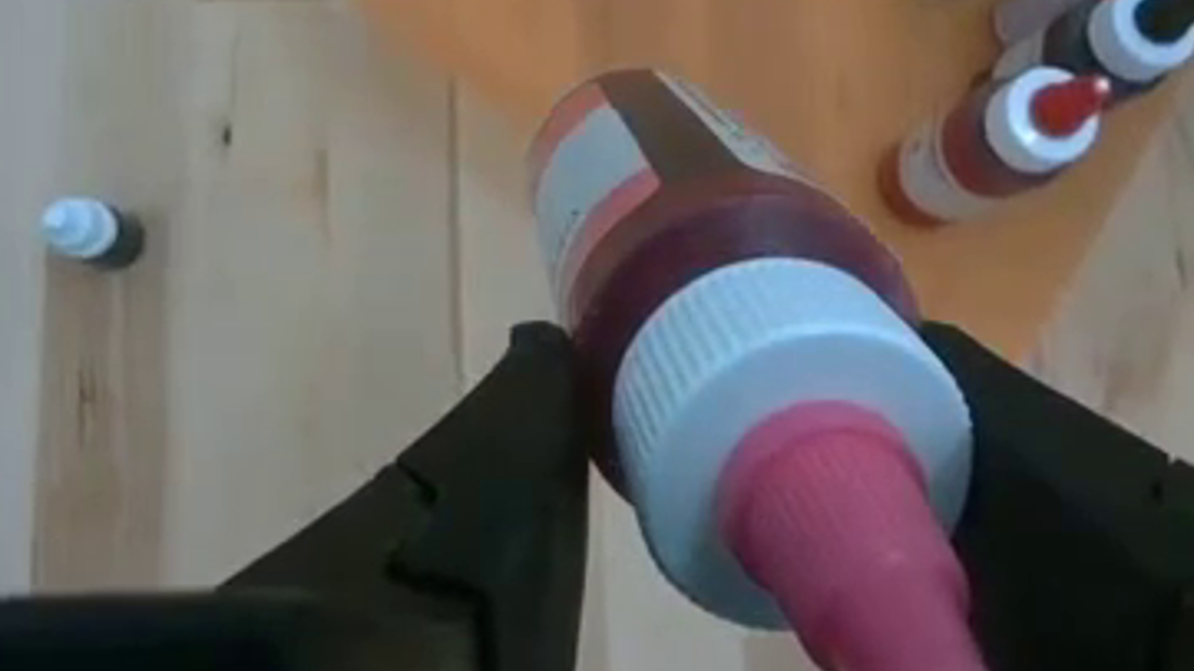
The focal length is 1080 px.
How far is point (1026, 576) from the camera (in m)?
0.08
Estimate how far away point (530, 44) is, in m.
0.38
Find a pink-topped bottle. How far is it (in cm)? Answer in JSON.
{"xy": [782, 411], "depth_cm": 8.3}
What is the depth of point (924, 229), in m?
0.38
